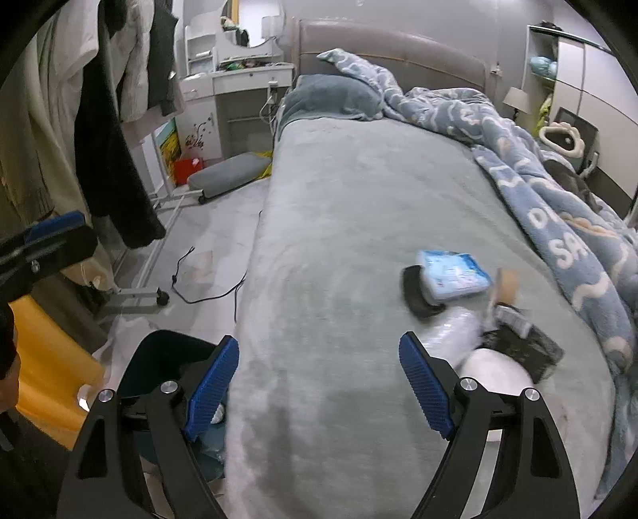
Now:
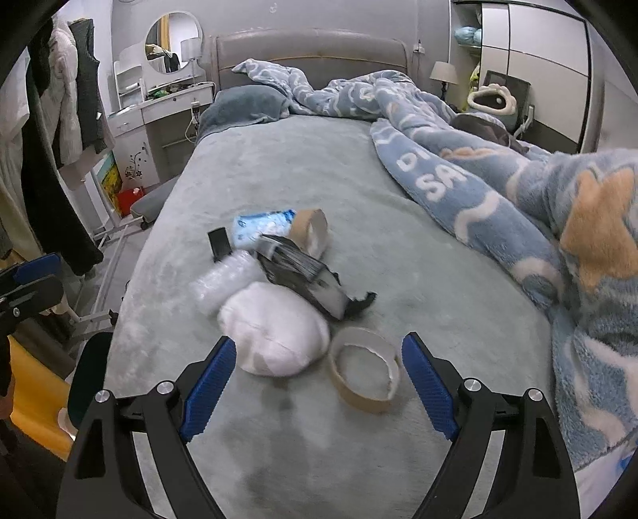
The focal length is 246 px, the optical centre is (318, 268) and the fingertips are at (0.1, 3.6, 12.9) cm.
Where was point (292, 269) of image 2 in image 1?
[542, 351]
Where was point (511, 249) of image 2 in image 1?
[609, 327]
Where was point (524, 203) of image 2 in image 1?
[623, 290]
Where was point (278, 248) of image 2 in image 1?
[532, 329]
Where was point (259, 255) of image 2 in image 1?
[505, 328]
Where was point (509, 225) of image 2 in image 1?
[611, 307]
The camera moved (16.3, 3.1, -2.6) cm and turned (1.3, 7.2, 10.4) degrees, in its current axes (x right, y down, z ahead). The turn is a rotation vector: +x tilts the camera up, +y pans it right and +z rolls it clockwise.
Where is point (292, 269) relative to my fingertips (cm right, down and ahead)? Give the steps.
Same point in image 1: (542, 351)
Lens distortion: too large to triangulate
Depth ≈ 15.0 cm
Right of the camera = (x − centre x) × depth ÷ focal length = (292 − 318) × 15.0 ÷ 246 = -1.6 cm
Down from the camera = (y − centre y) × depth ÷ focal length = (269 − 268) × 15.0 ÷ 246 = 0.1 cm
Offset = (right, down, depth) − fingertips = (-1.6, 0.1, 15.0) − (0.1, 3.6, 12.9) = (-1.7, -3.5, 2.1) cm
Between the fingers? no
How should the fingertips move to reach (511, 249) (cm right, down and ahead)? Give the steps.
Same point in image 1: (609, 327)
Lens distortion: too large to triangulate
Depth ≈ 20.0 cm
Right of the camera ≈ 20.5 cm
Down from the camera ≈ -2.0 cm
Offset = (right, down, depth) − fingertips = (20.5, -2.0, 20.0) − (0.1, 3.6, 12.9) = (20.4, -5.6, 7.1) cm
Between the fingers? no
